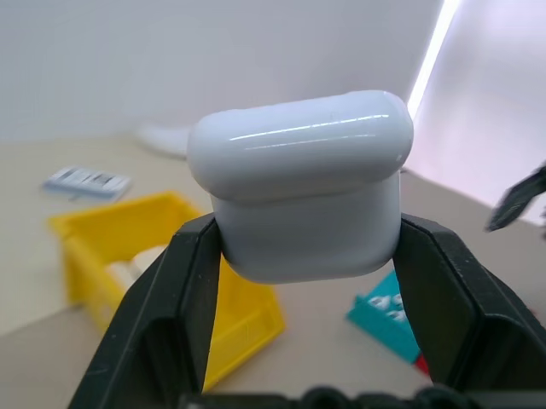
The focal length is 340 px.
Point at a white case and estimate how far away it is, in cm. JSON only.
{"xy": [299, 184], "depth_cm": 7.7}
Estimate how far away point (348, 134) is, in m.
0.07
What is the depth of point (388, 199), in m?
0.08
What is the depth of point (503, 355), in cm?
6.0
